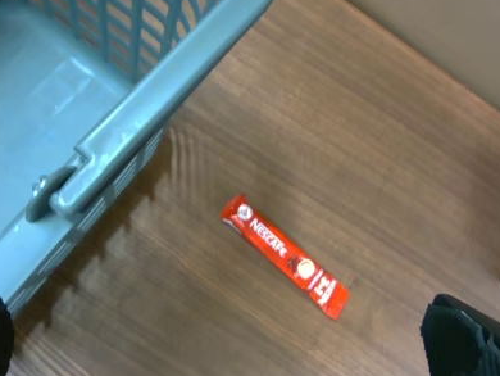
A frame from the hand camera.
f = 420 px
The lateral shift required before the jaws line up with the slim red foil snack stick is 1.7 inches to the right.
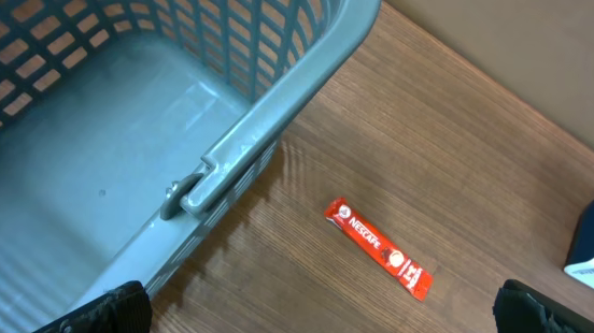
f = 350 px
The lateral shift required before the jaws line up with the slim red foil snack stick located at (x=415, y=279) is 4.4 inches to the right.
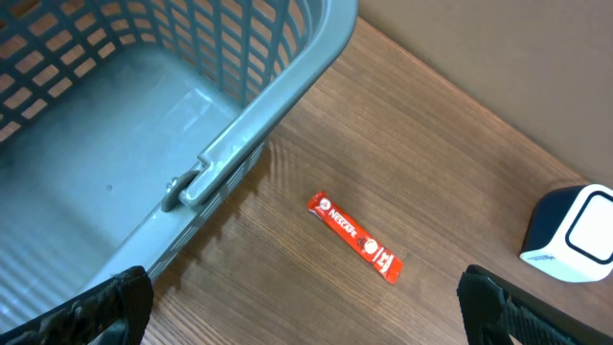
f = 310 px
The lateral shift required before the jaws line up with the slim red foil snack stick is 1.7 inches to the right.
